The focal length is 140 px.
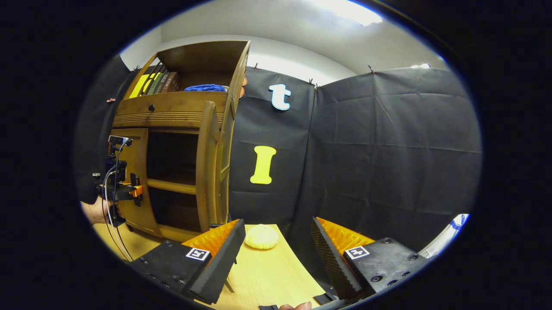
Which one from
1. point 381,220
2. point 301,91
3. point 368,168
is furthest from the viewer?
point 301,91

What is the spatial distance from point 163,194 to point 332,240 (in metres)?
0.987

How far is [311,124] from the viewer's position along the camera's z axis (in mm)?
1137

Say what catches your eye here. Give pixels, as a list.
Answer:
- pale tabletop (267, 275)

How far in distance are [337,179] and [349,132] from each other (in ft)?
1.188

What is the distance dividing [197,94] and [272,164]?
761 millimetres

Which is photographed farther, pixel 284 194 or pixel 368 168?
pixel 284 194

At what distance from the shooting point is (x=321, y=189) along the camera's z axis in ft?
3.097

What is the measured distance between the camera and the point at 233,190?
0.930 m

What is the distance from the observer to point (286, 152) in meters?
1.064

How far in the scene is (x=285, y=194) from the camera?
1.087 m

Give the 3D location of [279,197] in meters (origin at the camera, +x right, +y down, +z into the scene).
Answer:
(0.017, 0.361, 1.065)

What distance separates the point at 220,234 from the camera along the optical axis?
10.3 cm

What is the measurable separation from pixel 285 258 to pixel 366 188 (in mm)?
597

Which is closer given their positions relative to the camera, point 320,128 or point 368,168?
point 368,168

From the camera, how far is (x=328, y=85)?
1031 mm

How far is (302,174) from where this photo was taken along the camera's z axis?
1.136 meters

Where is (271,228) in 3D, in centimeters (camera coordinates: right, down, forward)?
(-2.9, 40.9, 62.1)
